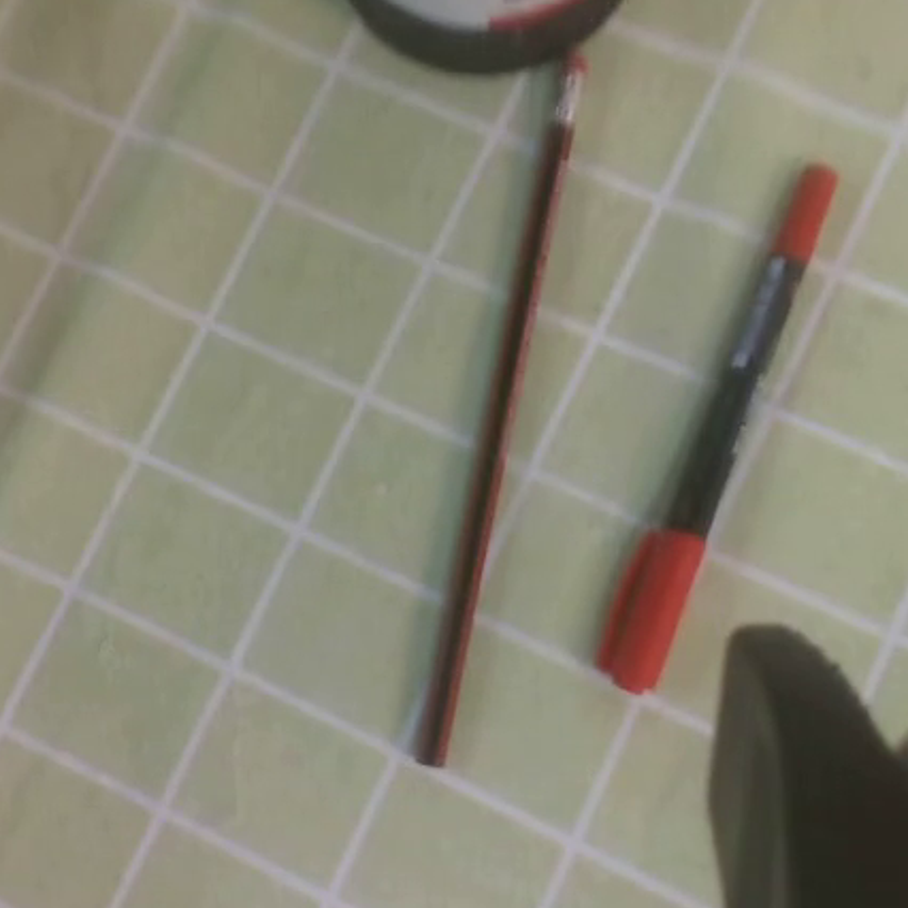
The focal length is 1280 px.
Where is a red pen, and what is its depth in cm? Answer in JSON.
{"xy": [719, 427], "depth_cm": 32.3}
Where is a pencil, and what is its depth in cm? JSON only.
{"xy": [499, 418], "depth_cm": 33.3}
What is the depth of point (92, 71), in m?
0.364
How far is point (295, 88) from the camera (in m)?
0.357
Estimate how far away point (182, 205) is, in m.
0.355
